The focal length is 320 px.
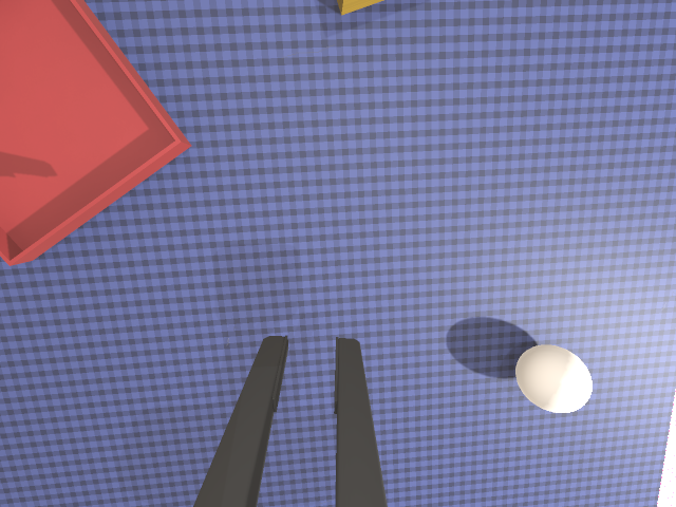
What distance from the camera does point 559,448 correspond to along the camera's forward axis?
0.236m

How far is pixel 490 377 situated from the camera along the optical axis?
22.1cm

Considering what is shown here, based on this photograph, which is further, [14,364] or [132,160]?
[14,364]

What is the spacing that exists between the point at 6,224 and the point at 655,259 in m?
0.399

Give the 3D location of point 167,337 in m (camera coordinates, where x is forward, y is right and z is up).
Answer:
(0.201, -0.107, -0.053)

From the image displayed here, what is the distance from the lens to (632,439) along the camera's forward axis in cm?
23.8

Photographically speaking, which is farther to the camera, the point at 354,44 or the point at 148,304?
the point at 148,304

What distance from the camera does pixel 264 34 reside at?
6.80 inches

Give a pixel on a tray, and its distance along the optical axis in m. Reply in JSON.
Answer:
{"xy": [69, 125], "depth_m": 0.172}

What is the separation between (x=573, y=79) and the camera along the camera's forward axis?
187 mm

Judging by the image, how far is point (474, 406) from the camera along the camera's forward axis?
0.736 feet

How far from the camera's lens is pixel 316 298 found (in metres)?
0.202

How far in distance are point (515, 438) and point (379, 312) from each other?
0.143 metres

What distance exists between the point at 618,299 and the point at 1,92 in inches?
15.22

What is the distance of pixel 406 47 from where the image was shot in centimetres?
17.8

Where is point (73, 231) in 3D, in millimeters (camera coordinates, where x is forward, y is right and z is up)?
(186, -154, 13)

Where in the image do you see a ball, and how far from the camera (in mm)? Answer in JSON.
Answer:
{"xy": [554, 378], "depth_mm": 184}

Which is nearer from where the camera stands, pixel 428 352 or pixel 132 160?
pixel 132 160

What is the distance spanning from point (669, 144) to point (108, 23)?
0.331 metres
